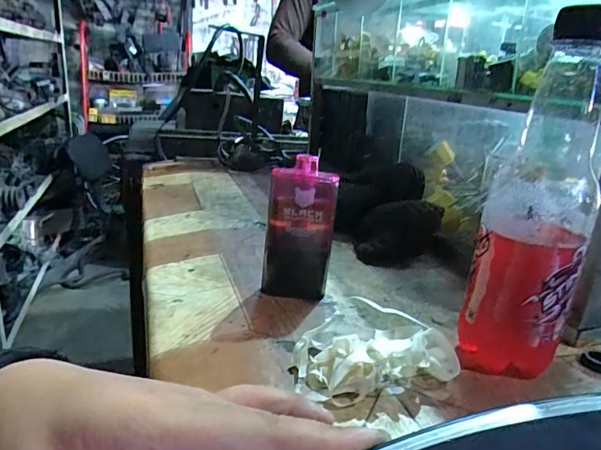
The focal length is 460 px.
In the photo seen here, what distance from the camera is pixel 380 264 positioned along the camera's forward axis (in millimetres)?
409

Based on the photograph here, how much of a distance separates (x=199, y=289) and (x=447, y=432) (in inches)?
8.94

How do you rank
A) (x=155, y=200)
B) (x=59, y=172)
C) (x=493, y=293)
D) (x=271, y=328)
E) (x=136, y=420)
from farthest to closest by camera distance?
1. (x=59, y=172)
2. (x=155, y=200)
3. (x=271, y=328)
4. (x=493, y=293)
5. (x=136, y=420)

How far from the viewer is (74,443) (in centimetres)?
14.6

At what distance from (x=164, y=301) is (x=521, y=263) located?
0.236 m

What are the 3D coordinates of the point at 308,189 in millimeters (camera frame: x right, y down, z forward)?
(5, -24, 314)

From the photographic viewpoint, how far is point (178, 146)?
2.707 feet

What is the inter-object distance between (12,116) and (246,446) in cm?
183.4

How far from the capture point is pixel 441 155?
0.566m

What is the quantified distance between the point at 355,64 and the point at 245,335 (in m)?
0.493

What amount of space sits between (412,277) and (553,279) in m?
0.153

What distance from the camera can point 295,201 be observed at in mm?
318

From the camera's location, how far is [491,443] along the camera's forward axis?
0.159m

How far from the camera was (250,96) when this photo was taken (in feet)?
2.689

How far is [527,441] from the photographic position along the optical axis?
159 mm

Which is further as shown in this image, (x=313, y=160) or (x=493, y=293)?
(x=313, y=160)

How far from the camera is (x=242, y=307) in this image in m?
0.319

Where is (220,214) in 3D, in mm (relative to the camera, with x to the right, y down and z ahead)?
(-89, -12, 513)

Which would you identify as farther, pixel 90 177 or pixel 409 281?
pixel 90 177

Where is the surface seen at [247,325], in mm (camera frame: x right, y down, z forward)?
(-34, 65, 297)

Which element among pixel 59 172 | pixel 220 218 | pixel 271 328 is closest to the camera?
pixel 271 328

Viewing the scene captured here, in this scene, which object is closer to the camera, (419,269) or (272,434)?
(272,434)

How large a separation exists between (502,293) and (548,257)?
1.23 inches
